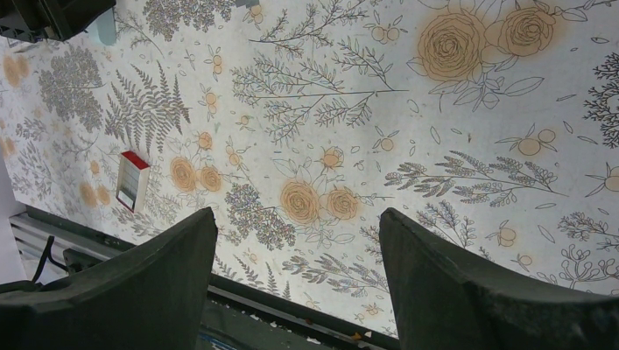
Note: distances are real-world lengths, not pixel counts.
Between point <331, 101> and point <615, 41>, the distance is 16.9 cm.
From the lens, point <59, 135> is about 51.6 cm away.
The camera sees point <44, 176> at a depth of 57.9 cm.
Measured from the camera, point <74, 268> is 58.4 cm away.
